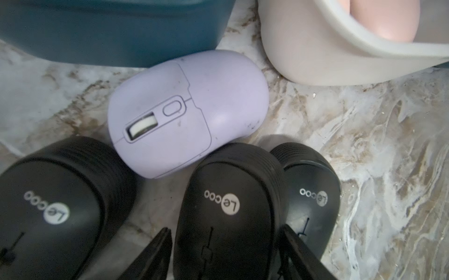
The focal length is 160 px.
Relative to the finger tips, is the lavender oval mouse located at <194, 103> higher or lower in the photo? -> higher
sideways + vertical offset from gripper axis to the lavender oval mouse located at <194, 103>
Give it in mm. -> left 15, up 69
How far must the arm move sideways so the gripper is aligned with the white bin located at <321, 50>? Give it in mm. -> right 54
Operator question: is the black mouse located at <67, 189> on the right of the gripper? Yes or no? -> no
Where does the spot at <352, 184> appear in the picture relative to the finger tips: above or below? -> above
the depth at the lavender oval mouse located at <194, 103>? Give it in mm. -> 83
